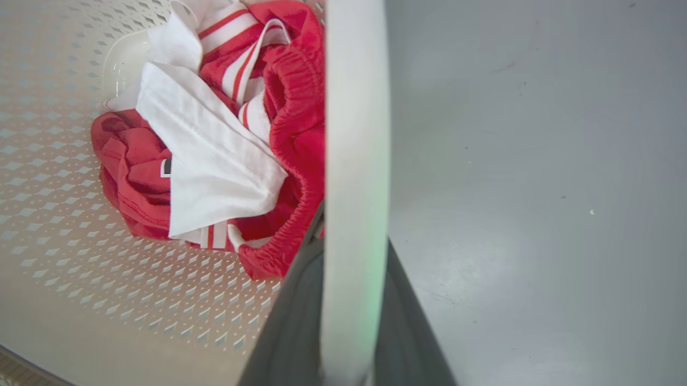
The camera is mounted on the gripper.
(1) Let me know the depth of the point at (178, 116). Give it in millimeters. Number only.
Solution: 167
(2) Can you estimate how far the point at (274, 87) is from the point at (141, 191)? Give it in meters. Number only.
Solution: 0.138
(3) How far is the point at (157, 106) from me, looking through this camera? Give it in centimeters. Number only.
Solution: 16.8
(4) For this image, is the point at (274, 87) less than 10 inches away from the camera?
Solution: yep
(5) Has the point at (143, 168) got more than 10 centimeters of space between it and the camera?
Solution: yep
